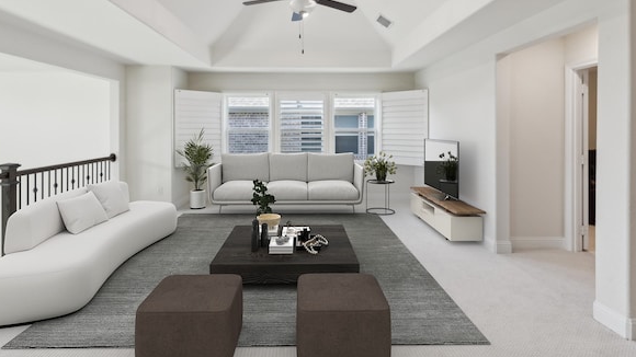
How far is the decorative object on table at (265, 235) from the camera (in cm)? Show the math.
Edges: (265, 223), (264, 248)
Actual size ~ 23.9 cm
Apparent size = sqrt((265 - 264)**2 + (248 - 223)**2) = 25 px
Focal length ~ 360 px
Depth = focal length * actual size / apparent size = 360 * 23.9 / 25 = 344.2 cm
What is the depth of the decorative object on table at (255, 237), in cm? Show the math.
Edges: (255, 218), (255, 252)
Actual size ~ 31.8 cm
Apparent size = 252 - 218 = 34 px
Depth = focal length * actual size / apparent size = 360 * 31.8 / 34 = 336.7 cm
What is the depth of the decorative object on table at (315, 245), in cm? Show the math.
Edges: (306, 251), (325, 237)
Actual size ~ 22.6 cm
Apparent size = sqrt((325 - 306)**2 + (251 - 237)**2) = 24 px
Depth = focal length * actual size / apparent size = 360 * 22.6 / 24 = 339.0 cm
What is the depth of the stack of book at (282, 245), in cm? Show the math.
Edges: (268, 245), (294, 245)
Actual size ~ 24.2 cm
Apparent size = 294 - 268 = 26 px
Depth = focal length * actual size / apparent size = 360 * 24.2 / 26 = 335.1 cm
